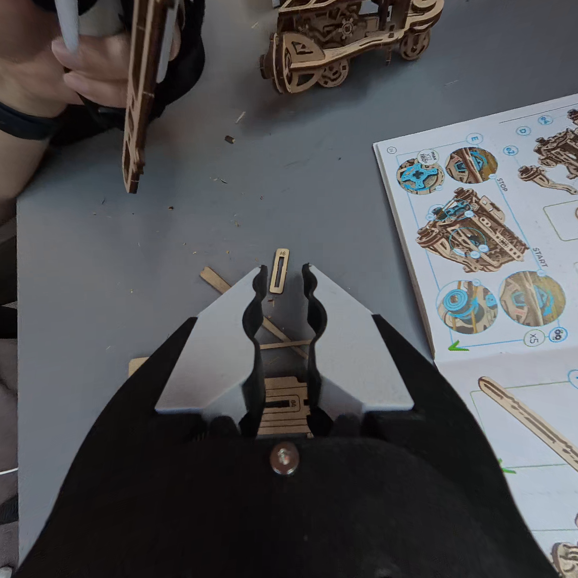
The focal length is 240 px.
the spot at (270,213) depth value (cm): 17.9
d(the spot at (68,328), the spot at (270,213)) (cm): 17.6
nearest pick (the spot at (68,328), the spot at (252,418)): spot at (252,418)
est. distance the spot at (376,290) to the spot at (252,418) (cm): 10.8
the spot at (376,290)-the spot at (374,135) closer to camera: spot at (376,290)
the spot at (143,262) vs the spot at (345,301) depth delta (cm): 8.5
